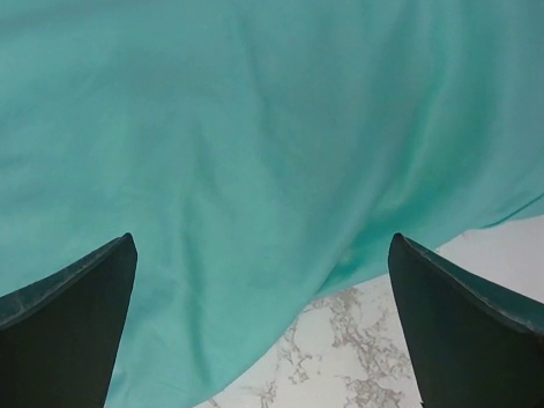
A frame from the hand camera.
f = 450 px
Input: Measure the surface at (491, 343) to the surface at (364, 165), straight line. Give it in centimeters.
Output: 17.4
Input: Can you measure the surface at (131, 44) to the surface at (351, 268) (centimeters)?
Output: 18.4
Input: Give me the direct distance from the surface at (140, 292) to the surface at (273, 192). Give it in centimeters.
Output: 11.3
